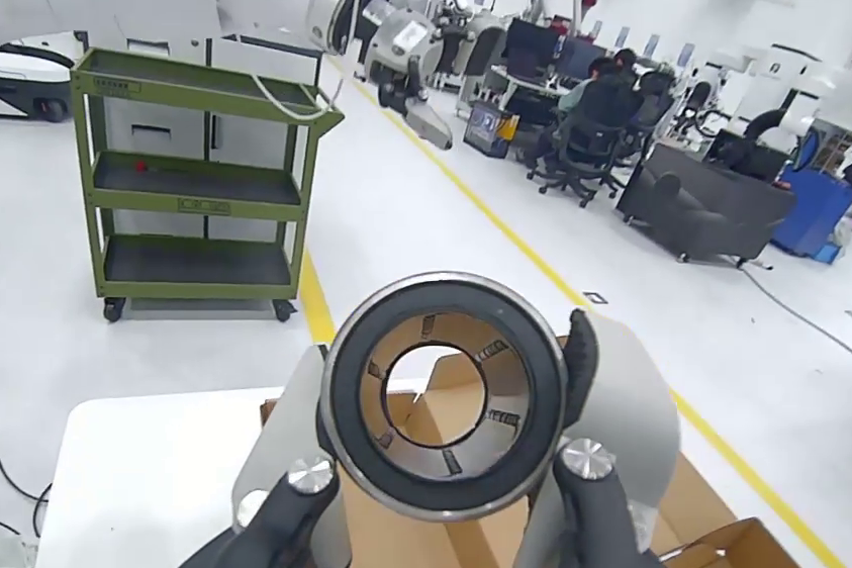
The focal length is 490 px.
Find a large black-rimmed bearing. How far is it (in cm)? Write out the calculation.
Pixel: (471, 475)
Endpoints: (421, 518), (466, 275)
Size in the image = sqrt((466 - 421)^2 + (518 - 275)^2) = 247 px
Physical size: about 5.3 cm
Depth = focal length * physical size / size in the image = 490 * 5.3 / 247 = 10.5 cm
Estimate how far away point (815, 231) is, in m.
3.80
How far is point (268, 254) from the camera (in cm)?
184.5
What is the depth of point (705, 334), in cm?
256.5
